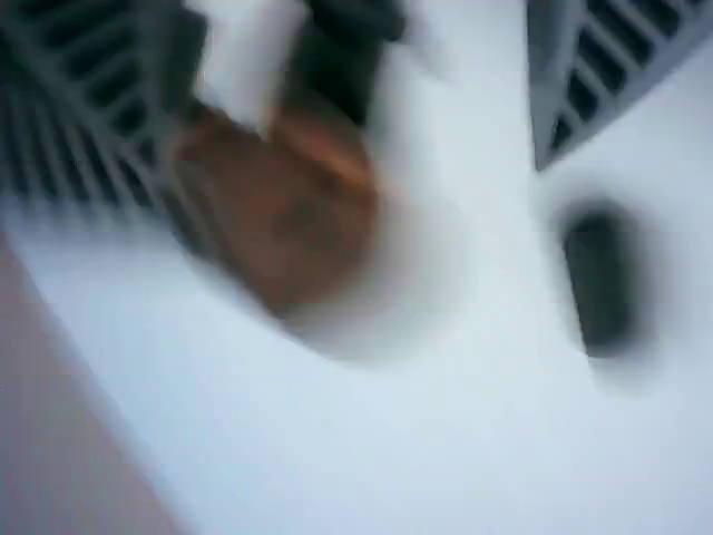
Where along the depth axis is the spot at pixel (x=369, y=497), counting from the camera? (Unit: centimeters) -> 20.2
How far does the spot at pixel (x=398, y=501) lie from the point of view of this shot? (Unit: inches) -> 8.2
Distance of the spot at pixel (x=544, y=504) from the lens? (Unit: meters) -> 0.239
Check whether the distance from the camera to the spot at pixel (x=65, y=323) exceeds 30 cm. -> No
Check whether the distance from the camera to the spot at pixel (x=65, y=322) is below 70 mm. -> No
